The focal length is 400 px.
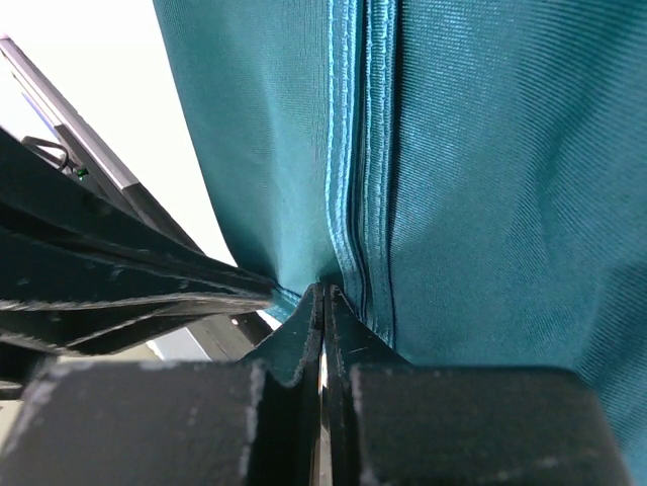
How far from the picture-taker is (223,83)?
13.9 cm

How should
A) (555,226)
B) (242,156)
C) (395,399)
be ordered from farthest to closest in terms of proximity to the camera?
(242,156) > (555,226) > (395,399)

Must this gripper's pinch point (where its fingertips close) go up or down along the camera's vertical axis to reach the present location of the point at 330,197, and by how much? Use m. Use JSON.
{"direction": "up", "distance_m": 0.032}

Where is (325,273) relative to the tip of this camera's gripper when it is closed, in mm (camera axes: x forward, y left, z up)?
(2, 0, 6)

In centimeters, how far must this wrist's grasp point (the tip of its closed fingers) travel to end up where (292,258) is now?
2.2

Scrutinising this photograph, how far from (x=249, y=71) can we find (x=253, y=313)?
0.553 feet

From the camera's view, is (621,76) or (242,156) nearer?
(621,76)

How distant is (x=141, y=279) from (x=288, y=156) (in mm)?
69

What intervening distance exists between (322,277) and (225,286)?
4.2cm

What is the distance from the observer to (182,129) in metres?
0.199

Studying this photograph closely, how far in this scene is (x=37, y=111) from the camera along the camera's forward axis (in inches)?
20.26

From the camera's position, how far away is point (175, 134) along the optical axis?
0.209 metres

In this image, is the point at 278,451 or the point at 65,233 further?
the point at 65,233

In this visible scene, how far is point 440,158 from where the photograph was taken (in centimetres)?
9.8

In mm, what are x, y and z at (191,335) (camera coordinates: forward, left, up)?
(397, 138, -90)

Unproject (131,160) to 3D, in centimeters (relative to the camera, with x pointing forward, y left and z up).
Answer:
(29.8, 14.9, 6.5)

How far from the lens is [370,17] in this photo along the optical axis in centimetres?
8.9

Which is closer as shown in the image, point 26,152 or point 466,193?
point 466,193

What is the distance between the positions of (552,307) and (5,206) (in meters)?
0.150

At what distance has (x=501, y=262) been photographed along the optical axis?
0.325 feet

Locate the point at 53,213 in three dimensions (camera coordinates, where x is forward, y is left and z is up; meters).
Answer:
(0.123, 0.087, 0.010)

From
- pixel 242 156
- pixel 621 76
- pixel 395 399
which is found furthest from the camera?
pixel 242 156

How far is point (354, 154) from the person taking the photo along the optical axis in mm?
114

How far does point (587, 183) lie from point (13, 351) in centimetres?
19.7

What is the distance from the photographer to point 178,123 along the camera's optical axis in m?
0.199

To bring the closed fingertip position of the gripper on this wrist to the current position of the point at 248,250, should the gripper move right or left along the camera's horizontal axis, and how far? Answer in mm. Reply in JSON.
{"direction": "left", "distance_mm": 35}
